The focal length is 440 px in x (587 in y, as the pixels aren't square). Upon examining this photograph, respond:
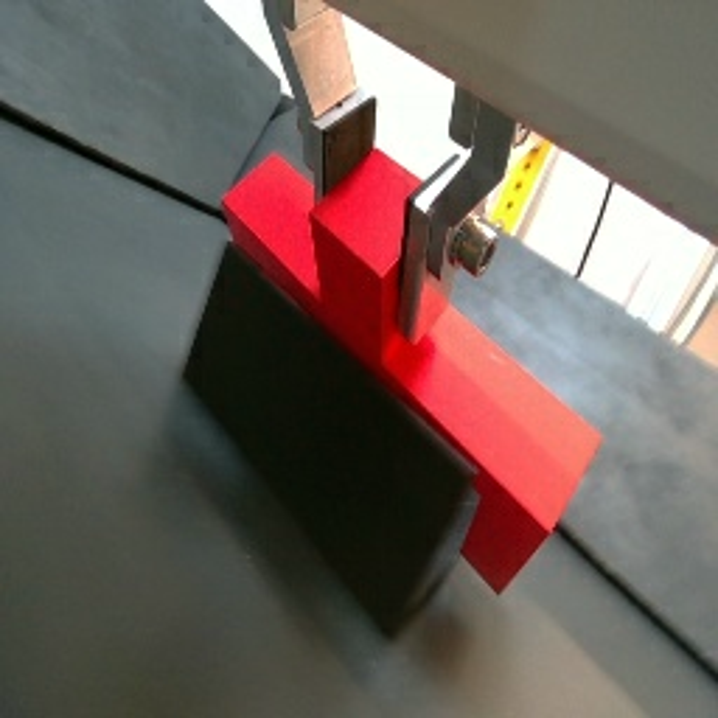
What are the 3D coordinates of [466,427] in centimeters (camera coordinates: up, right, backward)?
(-1.5, 3.6, -13.7)

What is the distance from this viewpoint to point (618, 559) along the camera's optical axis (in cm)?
30.6

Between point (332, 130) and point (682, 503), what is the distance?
34.5 centimetres

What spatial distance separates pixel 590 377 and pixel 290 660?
0.355m

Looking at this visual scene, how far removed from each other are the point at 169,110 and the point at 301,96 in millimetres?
408

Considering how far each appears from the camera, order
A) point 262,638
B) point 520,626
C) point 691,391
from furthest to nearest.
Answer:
point 691,391, point 520,626, point 262,638

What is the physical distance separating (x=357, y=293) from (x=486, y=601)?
0.398 ft

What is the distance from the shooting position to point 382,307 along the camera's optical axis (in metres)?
0.131

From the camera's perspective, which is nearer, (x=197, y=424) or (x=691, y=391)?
(x=197, y=424)

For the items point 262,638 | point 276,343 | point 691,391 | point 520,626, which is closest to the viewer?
point 262,638

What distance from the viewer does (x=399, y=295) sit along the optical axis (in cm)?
13.6

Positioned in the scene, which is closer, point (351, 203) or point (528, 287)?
point (351, 203)

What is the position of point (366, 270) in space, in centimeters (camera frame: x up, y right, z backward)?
(2.0, 0.4, -12.7)

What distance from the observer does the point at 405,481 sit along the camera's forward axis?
0.446ft

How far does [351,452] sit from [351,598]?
35 mm

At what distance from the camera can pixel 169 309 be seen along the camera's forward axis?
0.236 meters

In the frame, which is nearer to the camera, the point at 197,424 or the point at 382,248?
the point at 382,248

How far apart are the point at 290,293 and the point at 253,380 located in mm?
30

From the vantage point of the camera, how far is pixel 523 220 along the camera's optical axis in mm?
596

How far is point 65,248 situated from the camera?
22.2 cm

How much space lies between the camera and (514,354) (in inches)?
15.62

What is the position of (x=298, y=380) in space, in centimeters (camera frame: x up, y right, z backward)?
(-0.5, -1.9, -15.8)

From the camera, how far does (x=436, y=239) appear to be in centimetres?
11.2
